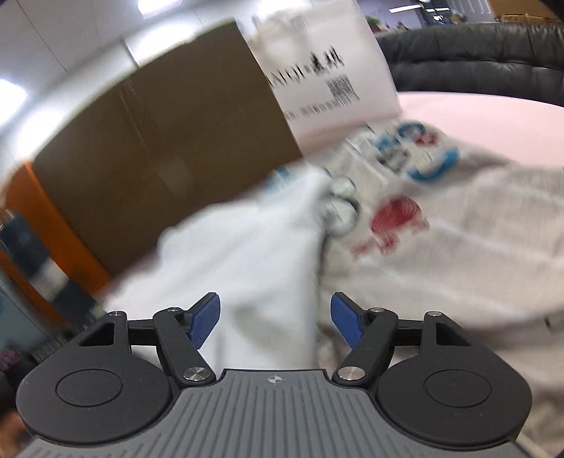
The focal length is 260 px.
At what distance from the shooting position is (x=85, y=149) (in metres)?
0.319

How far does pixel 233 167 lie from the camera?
0.412m

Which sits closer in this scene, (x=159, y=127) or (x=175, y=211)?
(x=159, y=127)

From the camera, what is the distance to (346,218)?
243 mm

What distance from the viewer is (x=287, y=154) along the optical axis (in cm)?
42.9

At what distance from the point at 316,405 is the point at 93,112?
443 millimetres

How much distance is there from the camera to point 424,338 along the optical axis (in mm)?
67

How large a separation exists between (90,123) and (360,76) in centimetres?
46.9

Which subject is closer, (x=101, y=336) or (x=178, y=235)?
(x=101, y=336)

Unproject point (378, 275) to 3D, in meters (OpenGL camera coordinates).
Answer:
(0.069, -0.027, -0.162)

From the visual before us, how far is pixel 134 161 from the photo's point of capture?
1.169 feet

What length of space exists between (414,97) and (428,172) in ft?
1.507

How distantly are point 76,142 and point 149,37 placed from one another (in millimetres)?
3989

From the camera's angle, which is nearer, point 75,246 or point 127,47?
point 75,246

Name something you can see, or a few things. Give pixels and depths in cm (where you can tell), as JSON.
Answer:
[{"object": "black sofa", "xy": [476, 67]}, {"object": "white garment", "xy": [247, 254], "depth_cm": 21.1}, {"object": "light printed garment", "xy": [441, 229], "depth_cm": 15.1}, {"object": "pink table", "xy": [494, 123]}]

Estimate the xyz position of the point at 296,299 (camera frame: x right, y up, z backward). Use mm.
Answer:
(14, -39, -154)

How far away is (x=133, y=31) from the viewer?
256.0 cm

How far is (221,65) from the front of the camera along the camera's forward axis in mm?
334
